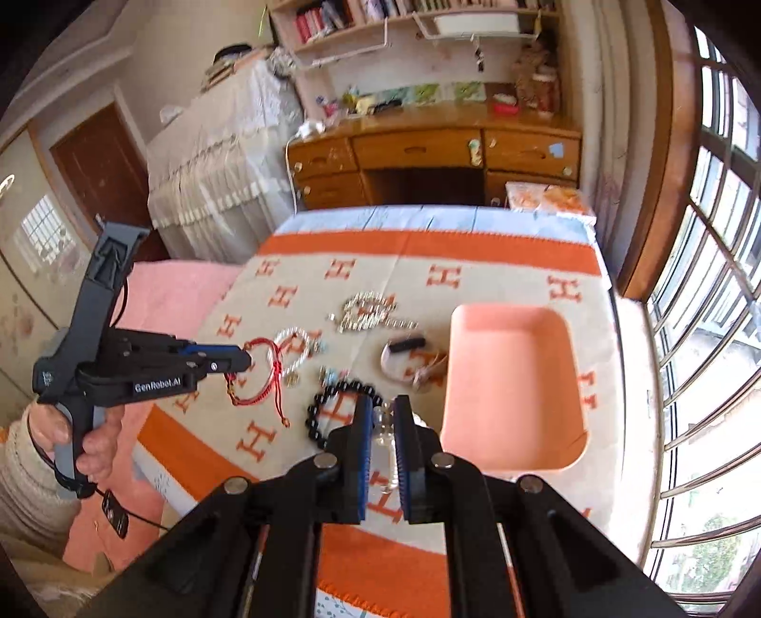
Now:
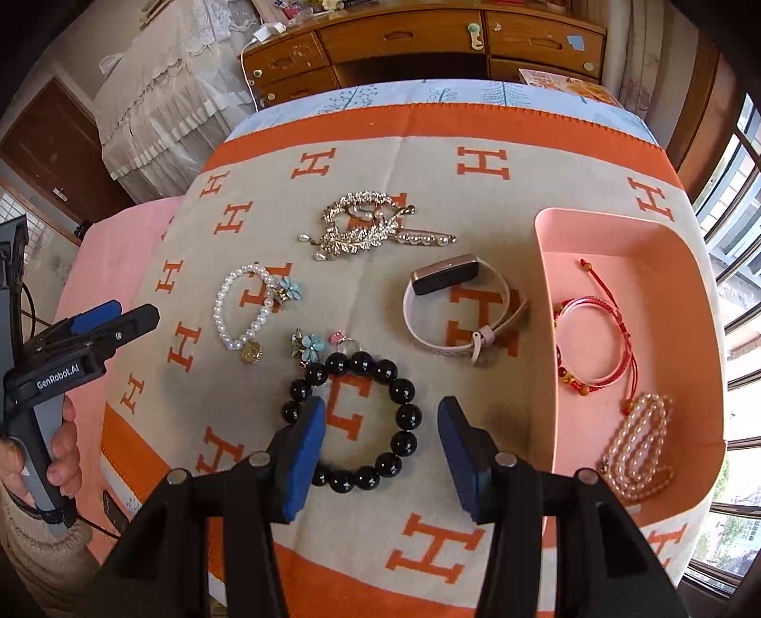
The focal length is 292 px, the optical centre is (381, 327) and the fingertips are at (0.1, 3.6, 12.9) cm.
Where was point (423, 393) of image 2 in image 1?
[387, 403]
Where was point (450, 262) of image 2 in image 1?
[409, 336]
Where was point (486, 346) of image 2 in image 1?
[423, 380]
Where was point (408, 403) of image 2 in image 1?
[378, 406]
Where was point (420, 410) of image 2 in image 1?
[384, 412]
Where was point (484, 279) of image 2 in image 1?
[429, 347]
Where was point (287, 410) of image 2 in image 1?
[310, 410]
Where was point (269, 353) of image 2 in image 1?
[303, 380]
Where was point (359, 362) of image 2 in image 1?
[354, 386]
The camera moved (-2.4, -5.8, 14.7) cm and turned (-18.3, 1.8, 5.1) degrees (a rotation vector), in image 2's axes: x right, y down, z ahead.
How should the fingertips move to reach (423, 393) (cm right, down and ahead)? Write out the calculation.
In image 1: (387, 403)
Lens distortion: small
Corrected for the turn = (387, 403) rotated by (18.3, -1.8, -5.1) degrees = (380, 308)
Parallax in y = 308 - 393 = -85 px
Pixels from centre = 308 - 327 = -19 px
Depth = (focal length * move down - pixels from centre * move ahead) / parallax = (292 * (-5.8) - (-19) * 14.7) / (-85) = (-1693.6 - (-279.3)) / (-85) = -1414.3 / (-85) = 16.6 cm
Right of the camera = (x - centre x) * depth / focal length = (423 - 381) * 16.6 / 292 = 2.4 cm
Down from the camera = (y - centre y) * depth / focal length = (393 - 327) * 16.6 / 292 = 3.8 cm
From the fingertips = (right, down, depth) - fingertips = (2.4, 3.8, 16.6) - (0.1, 3.6, 12.9) = (2.3, 0.2, 3.7) cm
Between the fingers? no
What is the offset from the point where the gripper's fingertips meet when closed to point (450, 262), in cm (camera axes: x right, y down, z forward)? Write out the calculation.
In image 1: (409, 336)
Lens distortion: small
Corrected for the turn = (409, 336) rotated by (18.3, -1.8, -5.1) degrees = (397, 238)
Parallax in x = 397 - 450 = -53 px
Pixels from centre = 397 - 381 = 16 px
Depth = (focal length * move right - pixels from centre * move ahead) / parallax = (292 * (-2.4) - 16 * 14.7) / (-53) = (-700.8 - 235.2) / (-53) = -936 / (-53) = 17.7 cm
Right of the camera: about 4.3 cm
Down from the camera: about -4.1 cm
From the fingertips = (right, down, depth) - fingertips = (4.3, -4.1, 17.7) - (0.1, 3.6, 12.9) = (4.2, -7.7, 4.8) cm
Between the fingers? no
